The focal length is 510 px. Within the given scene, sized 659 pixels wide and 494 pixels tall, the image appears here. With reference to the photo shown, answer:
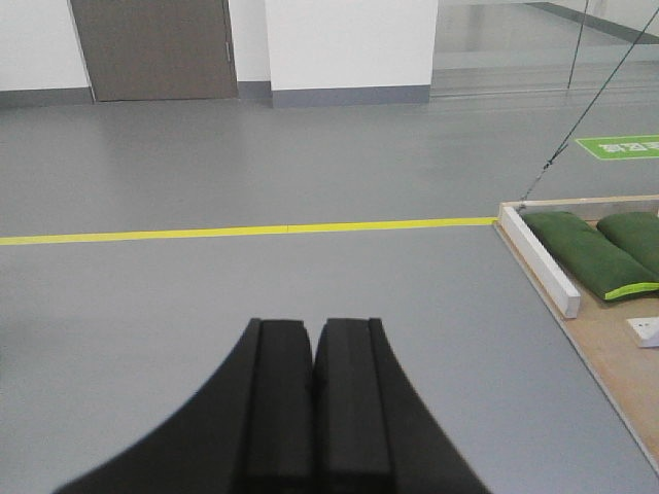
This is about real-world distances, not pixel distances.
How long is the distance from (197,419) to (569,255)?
1.66 meters

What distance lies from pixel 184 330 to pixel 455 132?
72.59 inches

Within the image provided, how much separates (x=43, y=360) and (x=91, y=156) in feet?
4.80

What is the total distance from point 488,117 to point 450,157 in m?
0.62

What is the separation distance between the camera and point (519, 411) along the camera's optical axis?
1.16 m

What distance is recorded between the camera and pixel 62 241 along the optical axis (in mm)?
1881

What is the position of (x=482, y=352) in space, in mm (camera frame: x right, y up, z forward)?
(430, -335, 1315)

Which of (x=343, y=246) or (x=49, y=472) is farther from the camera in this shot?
(x=343, y=246)

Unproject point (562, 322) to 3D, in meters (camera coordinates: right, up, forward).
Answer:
(0.673, -0.271, 1.389)

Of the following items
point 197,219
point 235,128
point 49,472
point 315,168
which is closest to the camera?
point 49,472

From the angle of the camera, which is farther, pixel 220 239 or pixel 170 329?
pixel 220 239

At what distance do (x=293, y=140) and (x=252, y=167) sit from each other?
368mm

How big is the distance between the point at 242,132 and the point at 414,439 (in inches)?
109.57

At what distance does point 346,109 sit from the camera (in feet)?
10.04

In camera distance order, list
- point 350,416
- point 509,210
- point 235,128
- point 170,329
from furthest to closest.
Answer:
1. point 235,128
2. point 509,210
3. point 170,329
4. point 350,416

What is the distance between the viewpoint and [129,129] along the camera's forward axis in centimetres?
289.9

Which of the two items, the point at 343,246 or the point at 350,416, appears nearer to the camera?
the point at 350,416

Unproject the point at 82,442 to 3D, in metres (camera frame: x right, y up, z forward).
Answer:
(-0.515, -0.485, 1.130)

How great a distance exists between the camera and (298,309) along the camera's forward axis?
1.49 m

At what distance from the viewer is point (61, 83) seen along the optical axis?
129.78 inches

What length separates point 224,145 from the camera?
2.64 meters

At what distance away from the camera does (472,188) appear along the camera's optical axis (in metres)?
2.12

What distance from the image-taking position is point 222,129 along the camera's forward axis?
2.85m
